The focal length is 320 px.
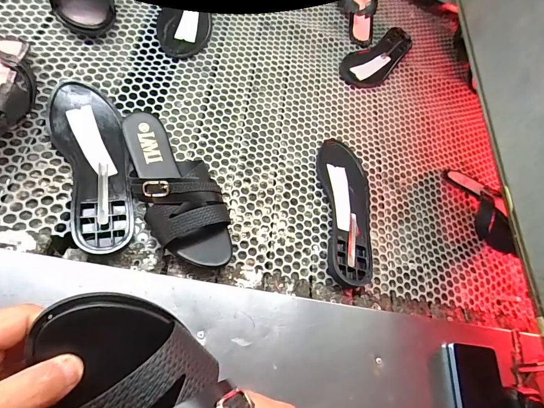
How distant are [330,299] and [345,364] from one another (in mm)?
83

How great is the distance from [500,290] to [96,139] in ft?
2.184

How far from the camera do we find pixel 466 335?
470mm

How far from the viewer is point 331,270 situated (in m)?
0.452

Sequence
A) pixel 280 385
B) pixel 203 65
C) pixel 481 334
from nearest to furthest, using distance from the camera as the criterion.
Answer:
pixel 280 385 < pixel 481 334 < pixel 203 65

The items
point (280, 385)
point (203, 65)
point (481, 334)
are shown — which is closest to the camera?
point (280, 385)

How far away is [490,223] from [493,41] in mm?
299

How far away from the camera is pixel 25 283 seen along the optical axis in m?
0.331

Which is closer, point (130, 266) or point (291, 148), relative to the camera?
point (130, 266)

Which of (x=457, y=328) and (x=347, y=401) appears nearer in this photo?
(x=347, y=401)

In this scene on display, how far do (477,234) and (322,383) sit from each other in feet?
1.290

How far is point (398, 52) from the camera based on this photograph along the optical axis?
70.4 cm

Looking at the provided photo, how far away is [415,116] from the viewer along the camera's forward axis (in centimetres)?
66.5

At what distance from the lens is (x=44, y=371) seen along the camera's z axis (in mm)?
181

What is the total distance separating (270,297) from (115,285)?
17.7 centimetres

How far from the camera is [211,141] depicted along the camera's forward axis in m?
0.490

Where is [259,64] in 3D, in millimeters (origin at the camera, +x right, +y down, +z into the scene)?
(-22, -253, 586)

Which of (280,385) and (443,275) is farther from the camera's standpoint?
(443,275)

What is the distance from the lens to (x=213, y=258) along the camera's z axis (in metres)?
0.399

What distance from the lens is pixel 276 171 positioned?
1.656 ft

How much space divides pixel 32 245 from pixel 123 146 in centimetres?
16.0

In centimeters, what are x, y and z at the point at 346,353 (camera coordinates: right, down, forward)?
(9.3, 18.6, 40.2)

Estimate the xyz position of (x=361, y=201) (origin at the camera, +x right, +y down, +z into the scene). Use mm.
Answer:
(146, -4, 524)
